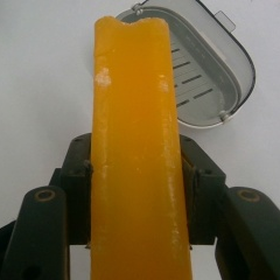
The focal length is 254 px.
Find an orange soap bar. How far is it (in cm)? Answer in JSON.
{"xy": [135, 146], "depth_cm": 8.4}
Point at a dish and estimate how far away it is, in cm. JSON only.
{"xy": [207, 76], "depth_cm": 22.2}
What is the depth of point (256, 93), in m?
0.249
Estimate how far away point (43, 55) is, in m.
0.259
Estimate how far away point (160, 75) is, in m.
0.092
